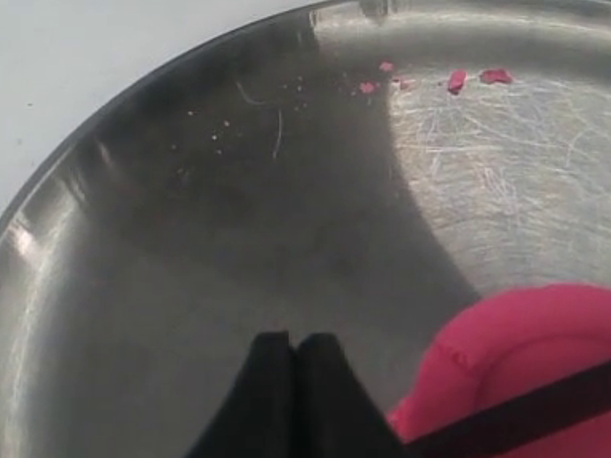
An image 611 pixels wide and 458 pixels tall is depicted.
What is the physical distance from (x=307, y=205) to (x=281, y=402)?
12.7 centimetres

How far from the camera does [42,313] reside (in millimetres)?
189

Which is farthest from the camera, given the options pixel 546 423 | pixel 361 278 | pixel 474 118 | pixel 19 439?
pixel 474 118

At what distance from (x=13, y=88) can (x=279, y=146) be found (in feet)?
0.30

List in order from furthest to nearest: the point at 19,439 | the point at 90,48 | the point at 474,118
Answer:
the point at 90,48, the point at 474,118, the point at 19,439

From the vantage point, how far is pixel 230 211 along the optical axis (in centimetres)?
21.5

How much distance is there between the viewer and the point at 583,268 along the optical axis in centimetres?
20.6

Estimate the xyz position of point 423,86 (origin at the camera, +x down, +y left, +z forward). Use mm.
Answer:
(-45, -37, 248)

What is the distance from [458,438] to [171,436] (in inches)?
2.69

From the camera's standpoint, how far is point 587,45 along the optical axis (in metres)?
0.25

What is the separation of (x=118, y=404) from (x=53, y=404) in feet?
0.05

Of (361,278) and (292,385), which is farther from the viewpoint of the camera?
(361,278)

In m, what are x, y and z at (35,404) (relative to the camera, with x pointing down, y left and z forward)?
(0.039, 0.060, 0.176)

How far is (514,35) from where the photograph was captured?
25.3 centimetres

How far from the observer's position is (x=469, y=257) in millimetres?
208

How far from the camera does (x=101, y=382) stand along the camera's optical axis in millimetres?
182

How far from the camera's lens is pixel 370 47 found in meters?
0.25

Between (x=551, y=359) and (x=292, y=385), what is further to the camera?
(x=551, y=359)

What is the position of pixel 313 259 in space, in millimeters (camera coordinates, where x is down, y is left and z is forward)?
(8, -2, 207)

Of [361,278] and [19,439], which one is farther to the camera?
[361,278]

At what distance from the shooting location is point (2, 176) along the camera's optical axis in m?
0.22

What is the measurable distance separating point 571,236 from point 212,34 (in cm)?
13.7
